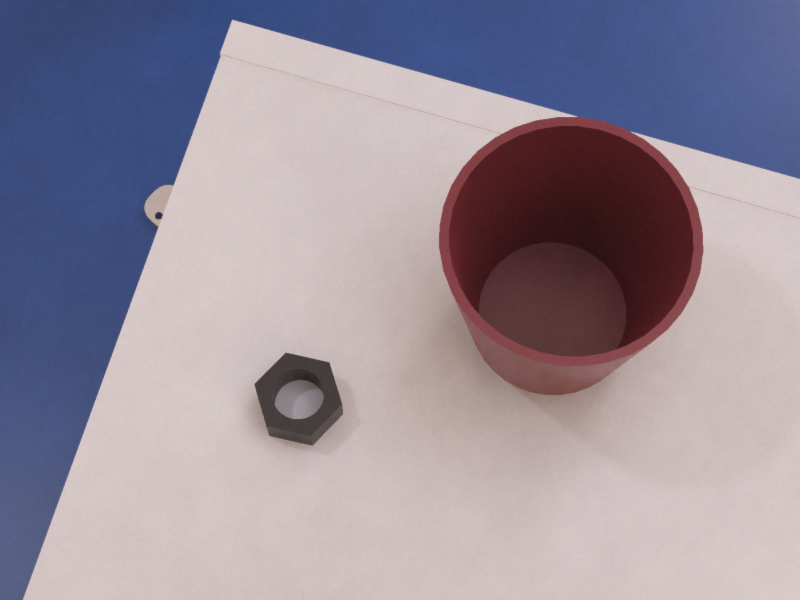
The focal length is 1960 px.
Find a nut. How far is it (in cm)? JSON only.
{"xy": [288, 374], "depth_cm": 64.7}
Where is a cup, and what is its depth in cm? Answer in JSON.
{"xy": [568, 250], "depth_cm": 66.6}
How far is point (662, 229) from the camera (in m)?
0.61
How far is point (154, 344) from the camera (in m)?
0.66
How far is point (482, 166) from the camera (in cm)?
60.0
